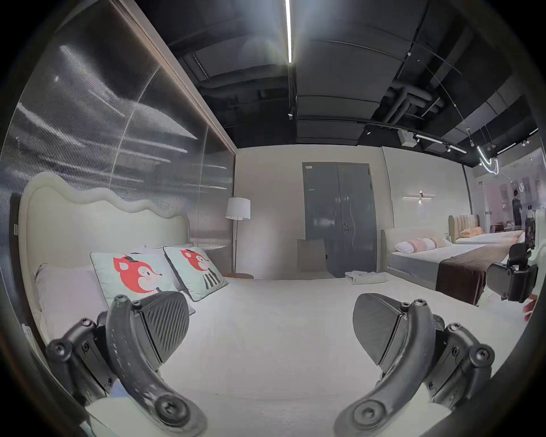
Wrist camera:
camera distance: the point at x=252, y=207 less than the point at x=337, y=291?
No.
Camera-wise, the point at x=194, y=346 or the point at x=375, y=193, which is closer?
point at x=194, y=346
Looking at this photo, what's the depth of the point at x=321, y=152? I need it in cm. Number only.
306
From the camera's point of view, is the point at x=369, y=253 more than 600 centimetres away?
No.
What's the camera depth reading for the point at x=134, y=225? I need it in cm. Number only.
85
